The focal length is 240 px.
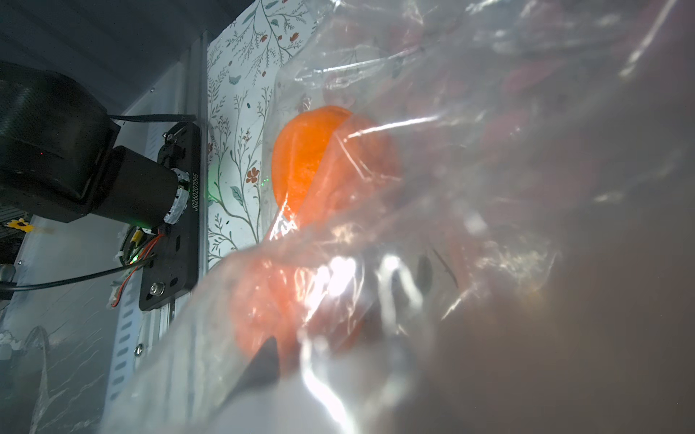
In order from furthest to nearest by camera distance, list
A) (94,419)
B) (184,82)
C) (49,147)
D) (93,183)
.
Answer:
(184,82), (94,419), (93,183), (49,147)

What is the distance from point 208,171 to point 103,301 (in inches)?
7.32

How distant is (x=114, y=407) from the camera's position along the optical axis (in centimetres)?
20.6

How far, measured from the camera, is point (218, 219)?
226 millimetres

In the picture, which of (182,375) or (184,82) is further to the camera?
(184,82)

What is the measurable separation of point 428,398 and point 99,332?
1.132 feet

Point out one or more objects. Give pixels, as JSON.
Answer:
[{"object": "orange", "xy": [271, 307]}]

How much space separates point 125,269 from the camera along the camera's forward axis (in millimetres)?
273

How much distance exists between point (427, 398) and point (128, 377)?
27.0cm

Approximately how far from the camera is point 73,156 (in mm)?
171

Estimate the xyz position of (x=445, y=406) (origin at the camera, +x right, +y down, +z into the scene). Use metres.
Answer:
(0.046, 0.076, 0.103)

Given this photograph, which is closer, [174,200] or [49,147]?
[49,147]

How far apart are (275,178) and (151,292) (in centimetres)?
16.7

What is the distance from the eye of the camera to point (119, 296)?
23.6 cm

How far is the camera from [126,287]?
259 mm

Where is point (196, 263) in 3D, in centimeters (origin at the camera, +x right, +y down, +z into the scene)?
(-12.7, 4.2, 21.9)

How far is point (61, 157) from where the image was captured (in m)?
0.164

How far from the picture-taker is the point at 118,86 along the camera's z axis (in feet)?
1.440
